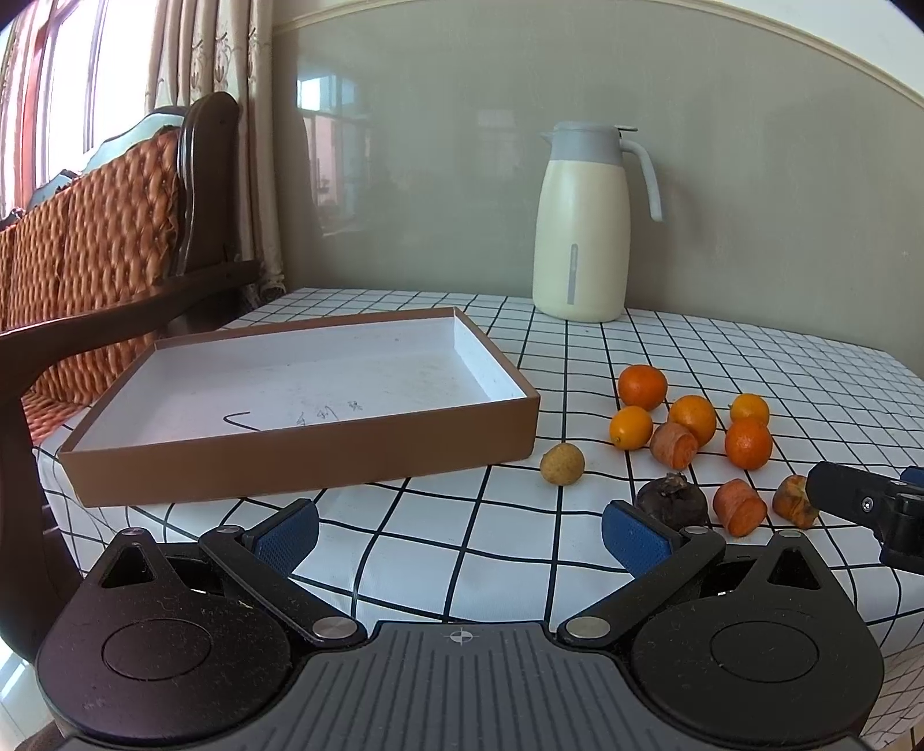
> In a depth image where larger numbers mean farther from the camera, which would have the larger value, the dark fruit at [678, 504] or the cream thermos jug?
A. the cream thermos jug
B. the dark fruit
A
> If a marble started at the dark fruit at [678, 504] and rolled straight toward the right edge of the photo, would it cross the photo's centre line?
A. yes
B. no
B
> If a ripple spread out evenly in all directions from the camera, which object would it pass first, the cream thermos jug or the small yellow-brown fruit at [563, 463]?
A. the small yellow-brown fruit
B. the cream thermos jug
A
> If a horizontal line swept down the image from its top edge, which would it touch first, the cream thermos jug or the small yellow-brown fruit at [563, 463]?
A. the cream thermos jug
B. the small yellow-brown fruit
A
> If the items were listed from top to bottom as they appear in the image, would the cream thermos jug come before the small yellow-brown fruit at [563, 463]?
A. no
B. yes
B
